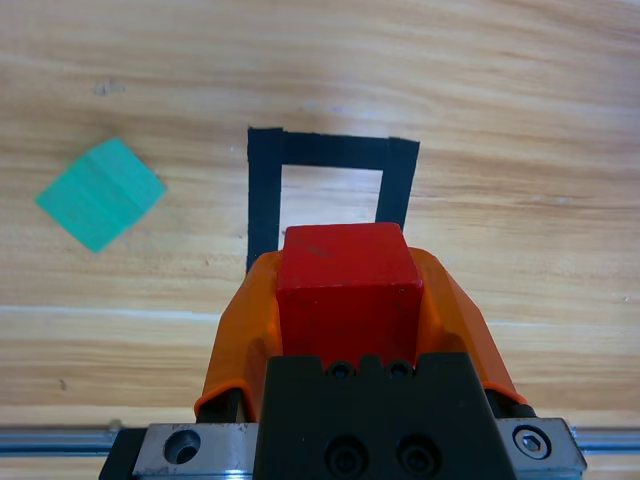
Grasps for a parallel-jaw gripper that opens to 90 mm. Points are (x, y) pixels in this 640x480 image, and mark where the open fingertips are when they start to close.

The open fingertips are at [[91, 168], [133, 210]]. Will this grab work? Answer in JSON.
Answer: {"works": false, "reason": "too_narrow"}

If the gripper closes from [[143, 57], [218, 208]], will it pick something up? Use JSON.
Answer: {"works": false, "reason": "misses"}

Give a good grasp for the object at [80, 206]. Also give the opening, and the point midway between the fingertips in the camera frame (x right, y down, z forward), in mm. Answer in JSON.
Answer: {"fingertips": [[75, 150], [147, 225]], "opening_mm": 55, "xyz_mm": [-119, -31, 226]}

